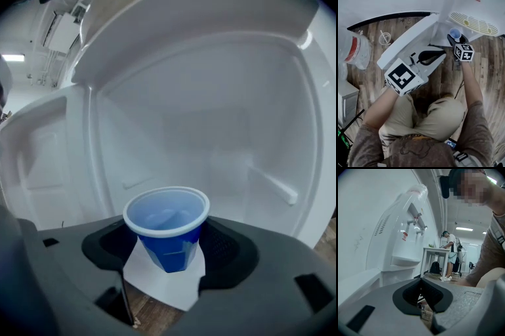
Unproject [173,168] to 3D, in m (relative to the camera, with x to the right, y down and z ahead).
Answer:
(0.013, 0.002, 0.237)

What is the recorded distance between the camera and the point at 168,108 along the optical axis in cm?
19.4

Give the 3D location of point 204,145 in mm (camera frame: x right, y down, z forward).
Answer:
(78, -50, 201)

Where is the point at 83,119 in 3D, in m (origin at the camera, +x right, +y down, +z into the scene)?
(-0.125, -0.071, 0.111)

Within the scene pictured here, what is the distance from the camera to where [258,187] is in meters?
0.172

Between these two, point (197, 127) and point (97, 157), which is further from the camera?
point (197, 127)

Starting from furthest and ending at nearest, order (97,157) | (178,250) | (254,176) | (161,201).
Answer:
(254,176) > (97,157) > (161,201) > (178,250)

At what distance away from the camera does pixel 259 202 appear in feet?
0.565

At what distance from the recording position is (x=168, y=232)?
0.051 meters

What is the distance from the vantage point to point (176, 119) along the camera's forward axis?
8.02 inches

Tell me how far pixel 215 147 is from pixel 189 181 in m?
0.097

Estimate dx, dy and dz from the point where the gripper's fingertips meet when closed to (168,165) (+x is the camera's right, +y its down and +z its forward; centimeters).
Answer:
(0.5, -5.7, 13.0)

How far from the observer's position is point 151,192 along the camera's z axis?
0.096 meters

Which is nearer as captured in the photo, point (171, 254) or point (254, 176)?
point (171, 254)

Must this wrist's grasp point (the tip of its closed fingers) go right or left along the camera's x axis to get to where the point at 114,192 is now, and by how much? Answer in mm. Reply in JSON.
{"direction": "left", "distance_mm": 84}

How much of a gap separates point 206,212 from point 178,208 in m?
0.037

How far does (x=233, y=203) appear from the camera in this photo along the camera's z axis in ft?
0.668

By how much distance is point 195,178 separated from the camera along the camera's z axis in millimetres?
224

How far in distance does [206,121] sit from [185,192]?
0.165 m

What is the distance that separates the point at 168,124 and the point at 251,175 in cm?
21.6

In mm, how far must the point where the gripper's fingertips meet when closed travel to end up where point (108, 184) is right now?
103

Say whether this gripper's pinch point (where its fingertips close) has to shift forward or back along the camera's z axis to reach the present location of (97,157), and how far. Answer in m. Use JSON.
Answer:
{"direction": "forward", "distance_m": 0.026}

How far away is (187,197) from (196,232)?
0.112 ft

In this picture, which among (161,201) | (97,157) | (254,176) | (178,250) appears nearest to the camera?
(178,250)

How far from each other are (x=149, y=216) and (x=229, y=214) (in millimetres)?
218

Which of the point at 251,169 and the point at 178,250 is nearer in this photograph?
the point at 178,250

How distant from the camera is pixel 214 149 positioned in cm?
19.7
